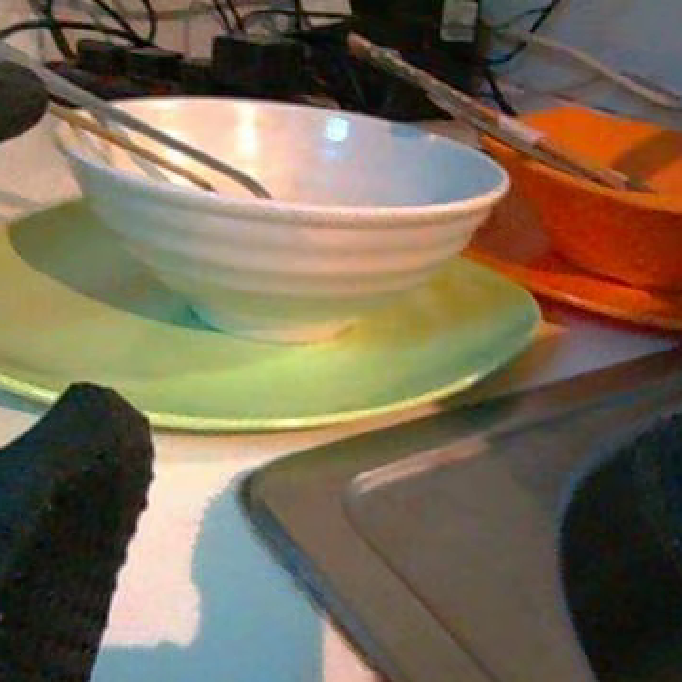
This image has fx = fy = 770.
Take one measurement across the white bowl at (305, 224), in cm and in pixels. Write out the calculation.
Physical span ~ 12.3 cm
Edges: (86, 200), (465, 242)
Span in the image = sqrt((465 - 86)**2 + (242 - 200)**2) = 381 px
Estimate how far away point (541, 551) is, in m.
0.208
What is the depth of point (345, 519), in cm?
20.8
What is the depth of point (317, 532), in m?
0.202
